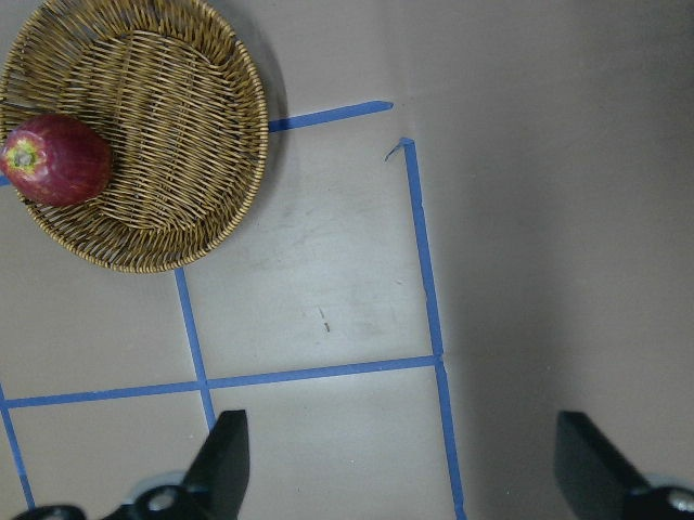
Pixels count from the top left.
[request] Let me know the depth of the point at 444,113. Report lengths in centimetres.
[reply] 43.2
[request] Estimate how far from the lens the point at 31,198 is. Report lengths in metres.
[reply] 0.430
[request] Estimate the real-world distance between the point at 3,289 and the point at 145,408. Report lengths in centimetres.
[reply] 19.3
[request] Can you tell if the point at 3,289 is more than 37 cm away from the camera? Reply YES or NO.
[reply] YES
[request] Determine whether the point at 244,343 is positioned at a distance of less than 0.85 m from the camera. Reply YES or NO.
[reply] YES
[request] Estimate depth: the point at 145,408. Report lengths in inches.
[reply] 20.8
